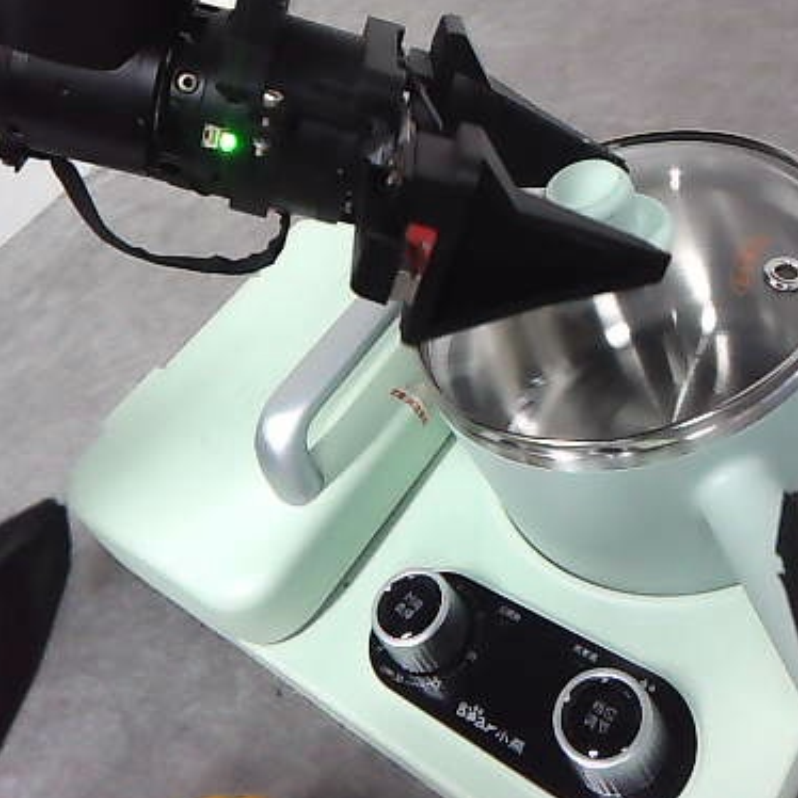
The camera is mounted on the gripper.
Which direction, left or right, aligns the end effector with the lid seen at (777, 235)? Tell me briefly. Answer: The answer is right.
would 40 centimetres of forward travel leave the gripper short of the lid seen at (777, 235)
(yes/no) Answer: No.
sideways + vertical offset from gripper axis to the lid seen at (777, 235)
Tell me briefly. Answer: Go 12.3 centimetres to the right and 2.9 centimetres down.
